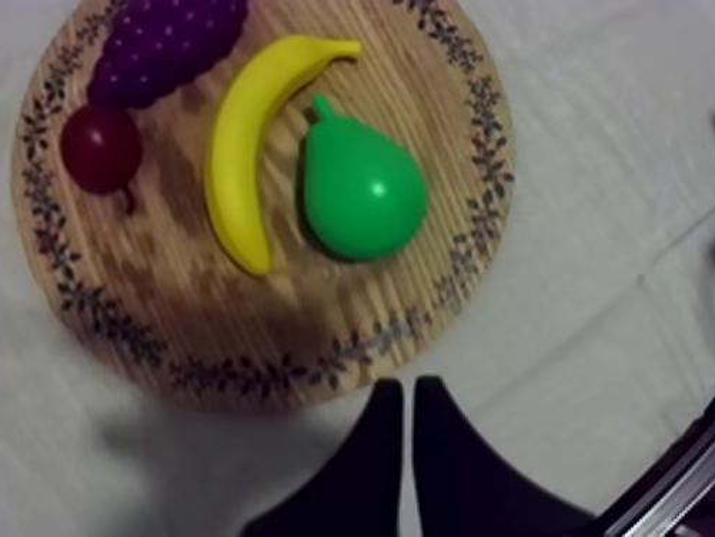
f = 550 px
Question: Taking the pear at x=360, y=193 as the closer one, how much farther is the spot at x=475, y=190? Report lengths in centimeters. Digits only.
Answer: 5.6

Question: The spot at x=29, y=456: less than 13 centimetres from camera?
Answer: No.

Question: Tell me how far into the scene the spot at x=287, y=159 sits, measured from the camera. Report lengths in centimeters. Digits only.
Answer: 33.5

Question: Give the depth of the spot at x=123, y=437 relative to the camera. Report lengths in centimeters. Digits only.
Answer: 31.6

